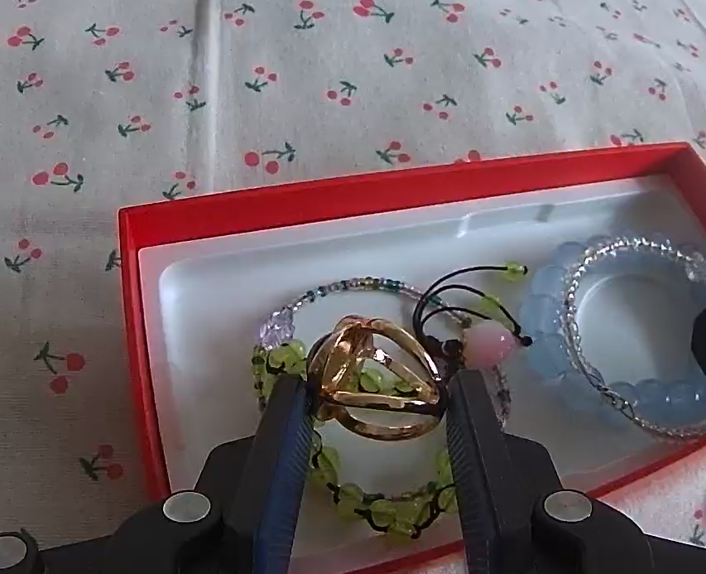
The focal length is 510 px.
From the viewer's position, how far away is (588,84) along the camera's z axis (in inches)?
10.20

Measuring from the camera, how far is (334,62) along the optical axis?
0.242m

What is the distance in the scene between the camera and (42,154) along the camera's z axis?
200 mm

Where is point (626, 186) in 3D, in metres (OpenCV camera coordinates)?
(0.089, -0.031, 0.182)

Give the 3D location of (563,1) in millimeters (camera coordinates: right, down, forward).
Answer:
(117, -158, 298)

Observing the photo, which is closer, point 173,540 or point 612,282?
point 173,540

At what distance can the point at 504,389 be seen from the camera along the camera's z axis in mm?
149

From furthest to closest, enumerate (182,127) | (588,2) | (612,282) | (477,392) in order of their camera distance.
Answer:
1. (588,2)
2. (182,127)
3. (612,282)
4. (477,392)

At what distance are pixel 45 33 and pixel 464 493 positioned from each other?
25.1 centimetres

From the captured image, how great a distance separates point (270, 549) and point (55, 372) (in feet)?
0.378

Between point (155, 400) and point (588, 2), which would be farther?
point (588, 2)

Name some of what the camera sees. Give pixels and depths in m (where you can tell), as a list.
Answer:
- red box [137,330]: 0.126 m
- chunky gold ring [377,388]
- blue bracelet [626,330]

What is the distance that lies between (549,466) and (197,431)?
0.078 meters

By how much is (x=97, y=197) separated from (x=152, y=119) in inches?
1.57

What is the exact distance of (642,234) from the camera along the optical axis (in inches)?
6.67

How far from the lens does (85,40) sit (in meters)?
0.230

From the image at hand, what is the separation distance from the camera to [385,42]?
9.77 inches

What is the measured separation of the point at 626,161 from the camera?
176 mm
